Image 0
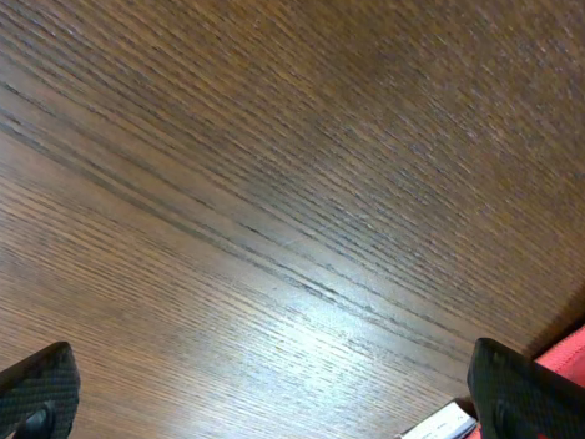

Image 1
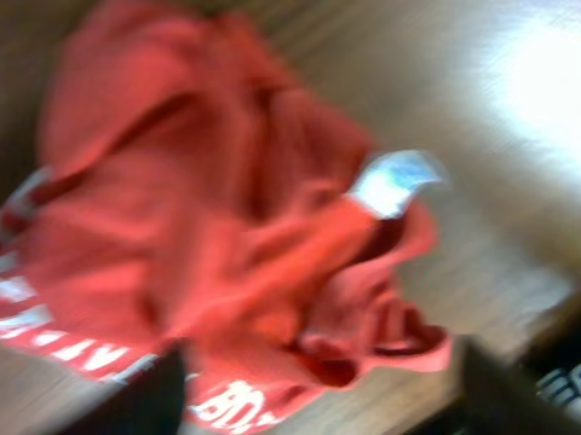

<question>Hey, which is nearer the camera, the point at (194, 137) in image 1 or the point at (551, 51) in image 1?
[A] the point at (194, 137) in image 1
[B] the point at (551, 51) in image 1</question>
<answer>A</answer>
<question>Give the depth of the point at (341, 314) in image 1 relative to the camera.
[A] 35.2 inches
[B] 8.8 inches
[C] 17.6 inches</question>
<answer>B</answer>
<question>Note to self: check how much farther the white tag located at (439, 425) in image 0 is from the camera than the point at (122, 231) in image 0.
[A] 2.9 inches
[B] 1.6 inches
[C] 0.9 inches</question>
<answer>A</answer>
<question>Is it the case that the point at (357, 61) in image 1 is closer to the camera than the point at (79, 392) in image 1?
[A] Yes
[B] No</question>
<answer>A</answer>
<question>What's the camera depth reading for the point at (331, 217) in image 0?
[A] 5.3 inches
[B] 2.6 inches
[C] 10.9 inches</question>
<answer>A</answer>
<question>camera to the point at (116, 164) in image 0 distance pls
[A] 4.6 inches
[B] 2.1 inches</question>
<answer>A</answer>
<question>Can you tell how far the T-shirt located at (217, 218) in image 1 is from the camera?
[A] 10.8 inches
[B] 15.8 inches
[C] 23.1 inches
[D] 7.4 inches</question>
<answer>D</answer>
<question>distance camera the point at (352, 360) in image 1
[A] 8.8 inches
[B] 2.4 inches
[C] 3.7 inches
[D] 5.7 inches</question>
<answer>A</answer>
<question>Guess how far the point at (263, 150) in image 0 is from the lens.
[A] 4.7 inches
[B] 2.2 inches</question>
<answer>A</answer>
